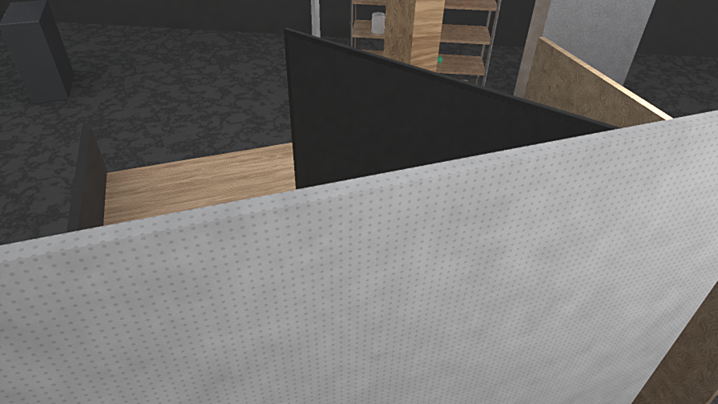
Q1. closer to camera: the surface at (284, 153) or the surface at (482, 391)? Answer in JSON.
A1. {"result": "surface at (482, 391)"}

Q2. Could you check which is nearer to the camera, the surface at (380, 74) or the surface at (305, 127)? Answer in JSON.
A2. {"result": "surface at (380, 74)"}

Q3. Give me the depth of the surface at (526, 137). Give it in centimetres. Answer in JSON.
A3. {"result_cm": 69.2}

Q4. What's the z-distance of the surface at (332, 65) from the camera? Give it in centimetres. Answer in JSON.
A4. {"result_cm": 82.6}

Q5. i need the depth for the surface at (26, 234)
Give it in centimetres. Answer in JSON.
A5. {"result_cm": 241.0}

